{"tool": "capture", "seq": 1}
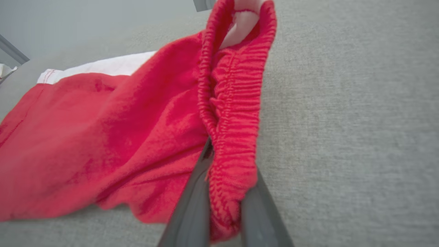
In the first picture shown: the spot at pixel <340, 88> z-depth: 11.5 cm
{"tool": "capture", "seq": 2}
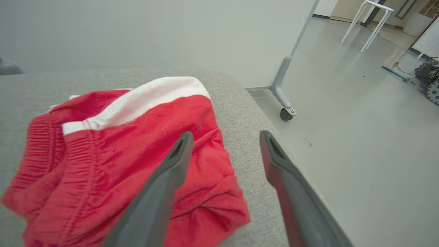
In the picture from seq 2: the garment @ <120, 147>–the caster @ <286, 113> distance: 92.5 cm
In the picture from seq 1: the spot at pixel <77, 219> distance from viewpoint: 11.0 cm
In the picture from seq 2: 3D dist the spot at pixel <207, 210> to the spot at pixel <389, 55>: 312.6 cm
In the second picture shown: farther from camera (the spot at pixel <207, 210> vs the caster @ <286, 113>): the caster @ <286, 113>
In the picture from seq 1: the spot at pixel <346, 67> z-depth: 12.5 cm
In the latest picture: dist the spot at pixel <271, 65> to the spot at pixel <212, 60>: 28.4 cm
